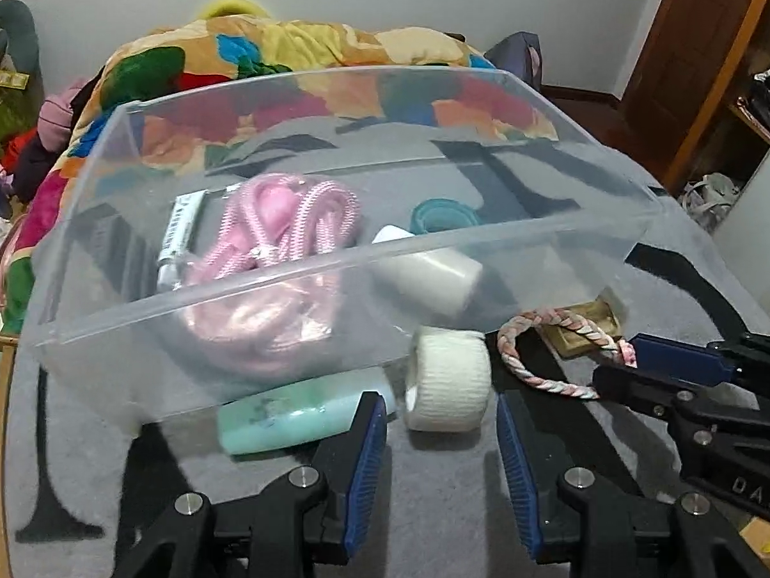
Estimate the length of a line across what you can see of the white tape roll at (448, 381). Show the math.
Real size ≈ 3.7 cm
Opposite edges: (445, 432), (450, 331)
Apparent size = sqrt((450 - 445)^2 + (432 - 331)^2) = 101 px
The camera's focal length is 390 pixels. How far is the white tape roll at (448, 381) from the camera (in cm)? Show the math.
Depth = focal length * real size / apparent size = 390 * 3.7 / 101 = 14.3 cm
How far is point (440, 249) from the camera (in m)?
0.117
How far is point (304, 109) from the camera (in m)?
0.205
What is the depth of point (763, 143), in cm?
111.5
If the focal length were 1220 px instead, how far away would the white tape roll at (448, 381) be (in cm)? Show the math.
Depth = focal length * real size / apparent size = 1220 * 3.7 / 101 = 44.7 cm
